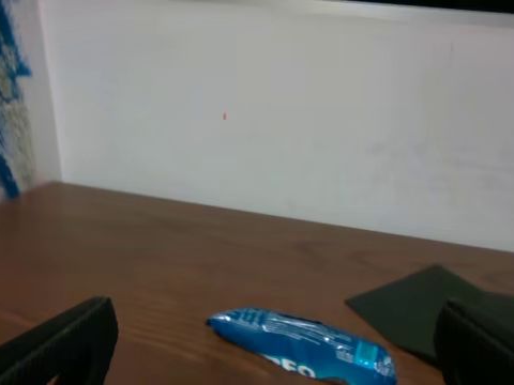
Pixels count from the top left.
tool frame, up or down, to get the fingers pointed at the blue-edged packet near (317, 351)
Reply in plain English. For pointing at the blue-edged packet near (317, 351), the required vertical shift in gripper coordinates is down.
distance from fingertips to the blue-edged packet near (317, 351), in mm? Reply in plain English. The fingertips are 251 millimetres from the blue-edged packet near (317, 351).
